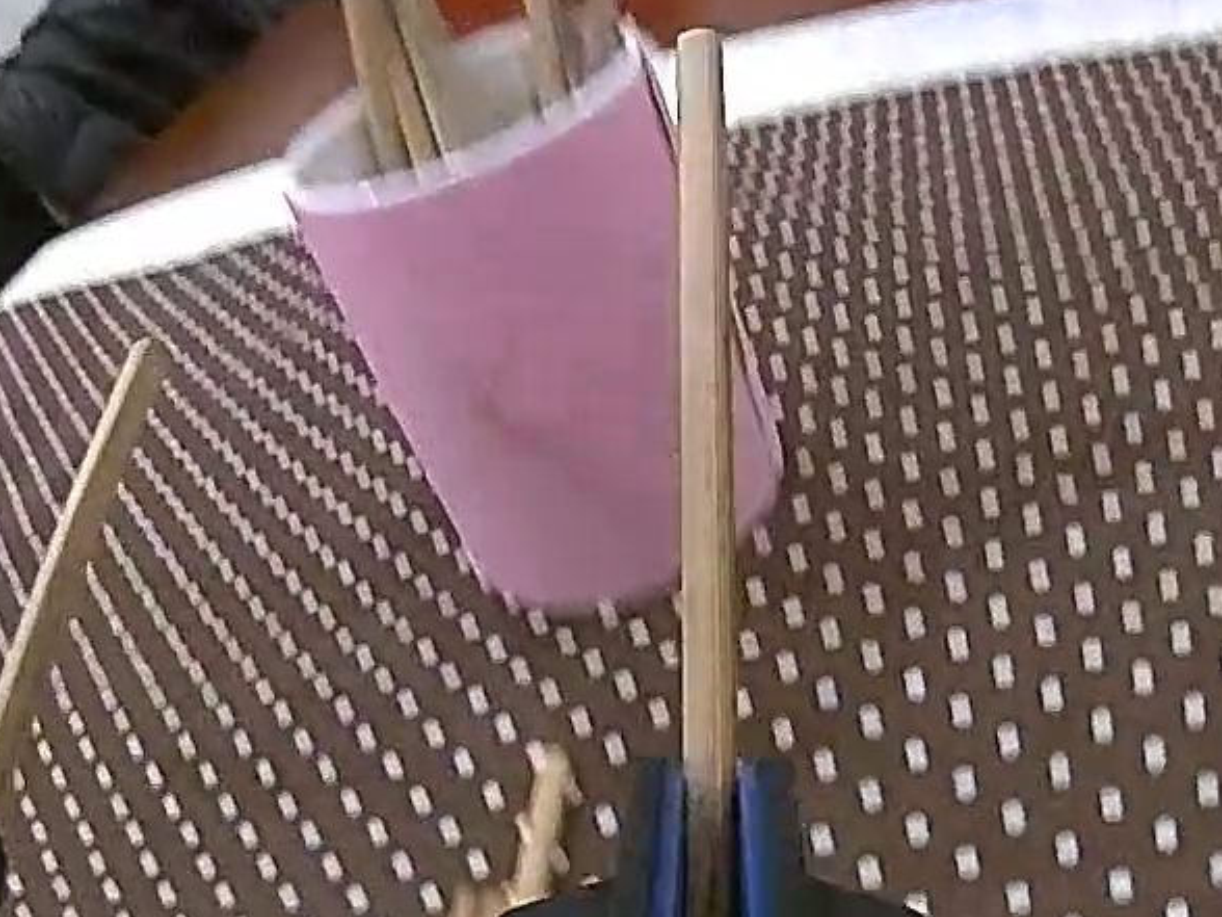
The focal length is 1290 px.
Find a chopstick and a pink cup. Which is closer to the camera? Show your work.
Chopstick: pixel (707, 381), depth: about 15.5 cm
Pink cup: pixel (499, 277), depth: about 23.8 cm
Depths: 15.5 < 23.8
Answer: chopstick
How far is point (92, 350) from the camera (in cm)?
49.5
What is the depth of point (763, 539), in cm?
29.0
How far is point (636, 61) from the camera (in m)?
0.24
